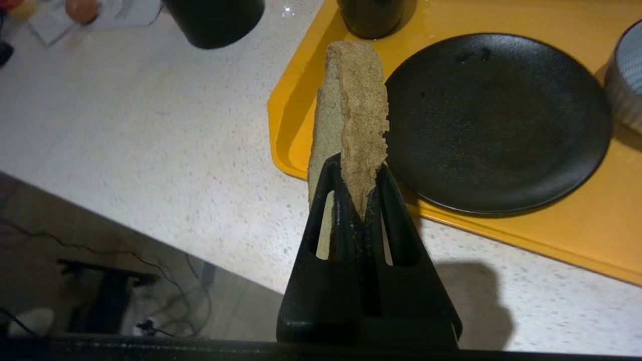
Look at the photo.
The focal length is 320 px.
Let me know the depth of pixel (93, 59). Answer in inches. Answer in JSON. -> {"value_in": 20.0}
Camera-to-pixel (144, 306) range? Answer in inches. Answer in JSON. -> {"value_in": 49.1}
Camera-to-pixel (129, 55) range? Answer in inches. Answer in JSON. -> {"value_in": 19.3}
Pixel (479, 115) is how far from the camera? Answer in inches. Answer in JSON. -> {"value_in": 11.8}
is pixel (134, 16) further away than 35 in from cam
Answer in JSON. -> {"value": false}
